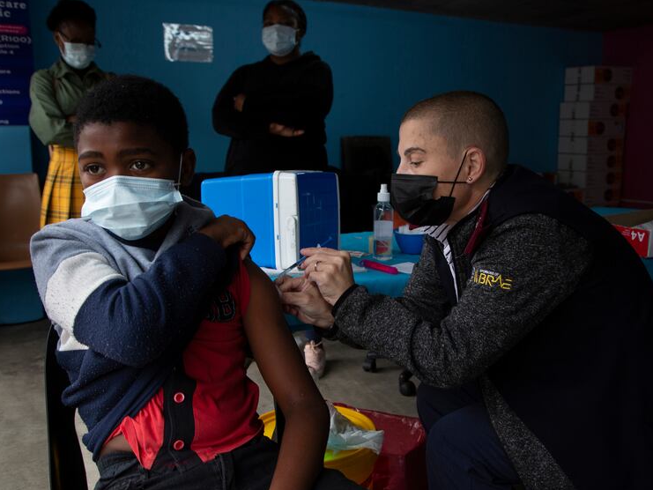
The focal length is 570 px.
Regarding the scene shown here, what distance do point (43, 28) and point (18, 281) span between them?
217 centimetres

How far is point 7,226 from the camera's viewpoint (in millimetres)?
4052

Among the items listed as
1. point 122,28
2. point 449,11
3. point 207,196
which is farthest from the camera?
point 449,11

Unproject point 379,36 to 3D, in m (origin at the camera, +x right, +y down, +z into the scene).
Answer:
(0.60, -2.37, 6.47)

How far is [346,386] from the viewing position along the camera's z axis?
3077 mm

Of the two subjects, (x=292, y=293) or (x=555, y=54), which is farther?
(x=555, y=54)

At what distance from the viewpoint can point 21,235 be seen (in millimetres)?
4080

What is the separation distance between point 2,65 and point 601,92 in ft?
23.6

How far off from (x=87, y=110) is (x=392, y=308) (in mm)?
745

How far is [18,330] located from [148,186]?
11.8ft

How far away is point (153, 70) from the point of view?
5.28 metres

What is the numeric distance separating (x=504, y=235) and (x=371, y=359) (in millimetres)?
2205

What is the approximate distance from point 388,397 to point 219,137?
3541 millimetres

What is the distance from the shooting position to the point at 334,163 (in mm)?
6401

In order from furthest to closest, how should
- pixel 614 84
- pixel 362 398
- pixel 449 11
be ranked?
pixel 614 84 > pixel 449 11 > pixel 362 398

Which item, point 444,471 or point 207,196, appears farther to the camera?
point 207,196

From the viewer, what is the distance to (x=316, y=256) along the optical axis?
4.56ft

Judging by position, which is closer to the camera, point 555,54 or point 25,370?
point 25,370

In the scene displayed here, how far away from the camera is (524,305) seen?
1.14 meters

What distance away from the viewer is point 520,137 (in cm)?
780

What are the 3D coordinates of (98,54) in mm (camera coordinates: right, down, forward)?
(-2032, -1699, 5025)

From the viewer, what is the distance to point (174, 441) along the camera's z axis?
39.6 inches

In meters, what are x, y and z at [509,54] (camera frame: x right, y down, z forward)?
(2.42, -2.52, 7.52)
